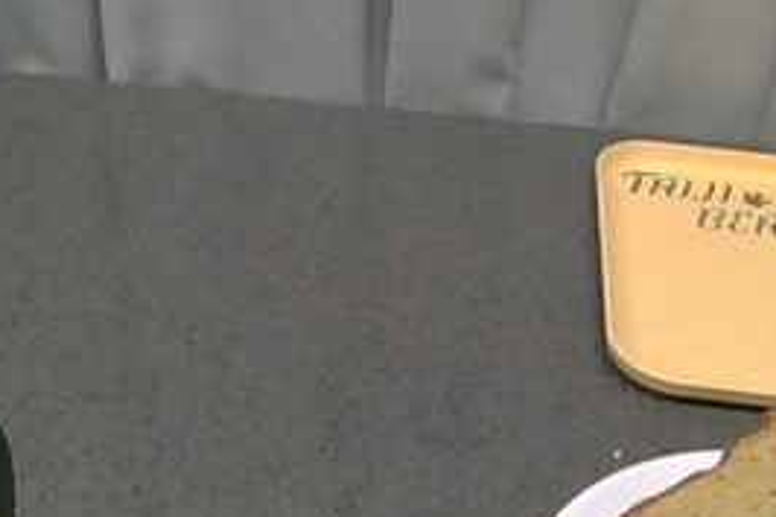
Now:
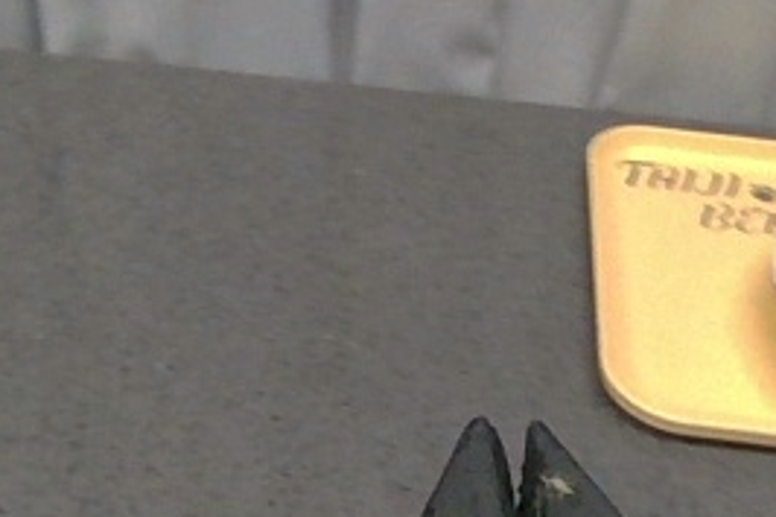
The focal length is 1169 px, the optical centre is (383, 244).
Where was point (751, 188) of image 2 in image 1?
[743, 195]
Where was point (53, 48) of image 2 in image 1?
[116, 76]
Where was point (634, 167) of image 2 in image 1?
[637, 177]
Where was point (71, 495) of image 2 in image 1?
[149, 440]
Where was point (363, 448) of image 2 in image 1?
[398, 405]
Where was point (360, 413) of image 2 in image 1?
[395, 377]
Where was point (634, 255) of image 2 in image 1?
[637, 250]
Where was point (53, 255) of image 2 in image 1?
[124, 248]
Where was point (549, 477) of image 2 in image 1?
on the gripper
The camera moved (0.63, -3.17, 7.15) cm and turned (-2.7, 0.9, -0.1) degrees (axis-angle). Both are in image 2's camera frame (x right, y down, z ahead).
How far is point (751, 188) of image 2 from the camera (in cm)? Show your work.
In image 1: (743, 195)
Lens distortion: small
Without the rotation = (743, 195) rotated by (2.7, -0.9, 0.1) degrees = (724, 141)
Shift in y = 141 - 188 = -47 px
Pixels from centre = 141 - 244 = -103 px
Depth = (focal length * move down - pixels from centre * move ahead) / shift = (1169 * (-3.17) - (-103) * 7.15) / (-47) = (-3705.73 - (-736.45)) / (-47) = -2969.28 / (-47) = 63.2 cm
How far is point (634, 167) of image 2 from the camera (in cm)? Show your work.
In image 1: (637, 177)
Lens distortion: small
Without the rotation = (637, 177) rotated by (2.7, -0.9, 0.1) degrees = (619, 122)
Shift in y = 122 - 167 = -45 px
Pixels from centre = 122 - 244 = -122 px
Depth = (focal length * move down - pixels from centre * move ahead) / shift = (1169 * (-3.17) - (-122) * 7.15) / (-45) = (-3705.73 - (-872.3)) / (-45) = -2833.43 / (-45) = 63.0 cm
